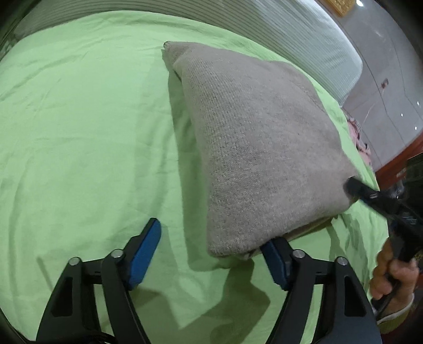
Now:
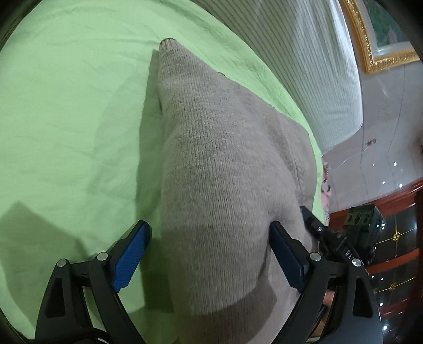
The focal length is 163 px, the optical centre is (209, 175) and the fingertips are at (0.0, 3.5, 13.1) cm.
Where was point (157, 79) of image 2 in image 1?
[170, 63]
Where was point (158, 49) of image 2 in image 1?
[164, 48]
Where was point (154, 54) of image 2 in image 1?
[163, 51]
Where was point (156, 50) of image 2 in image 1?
[163, 49]
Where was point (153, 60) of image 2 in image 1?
[164, 54]
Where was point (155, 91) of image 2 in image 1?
[172, 70]
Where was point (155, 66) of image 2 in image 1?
[166, 57]
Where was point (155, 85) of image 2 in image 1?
[171, 67]
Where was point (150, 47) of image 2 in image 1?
[159, 49]
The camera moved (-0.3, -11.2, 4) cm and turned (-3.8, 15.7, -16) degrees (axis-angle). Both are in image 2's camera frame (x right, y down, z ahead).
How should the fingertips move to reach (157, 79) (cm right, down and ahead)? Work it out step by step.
In image 1: (170, 63)
Lens distortion: too large to triangulate
Estimated depth ≈ 13.9 cm
Right of the camera ≈ -5.3 cm
Down from the camera ≈ -9.8 cm
From the fingertips = (right, down, depth) - fingertips = (-5.3, -9.8, 13.9) - (0.0, 3.5, 13.1) = (-5.3, -13.3, 0.8) cm
Between the fingers? no
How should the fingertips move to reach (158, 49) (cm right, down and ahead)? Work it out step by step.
In image 1: (164, 48)
Lens distortion: too large to triangulate
Estimated depth ≈ 14.2 cm
Right of the camera ≈ -6.1 cm
Down from the camera ≈ -14.9 cm
From the fingertips = (right, down, depth) - fingertips = (-6.1, -14.9, 14.2) - (0.0, 3.5, 13.1) = (-6.1, -18.4, 1.1) cm
Between the fingers? no
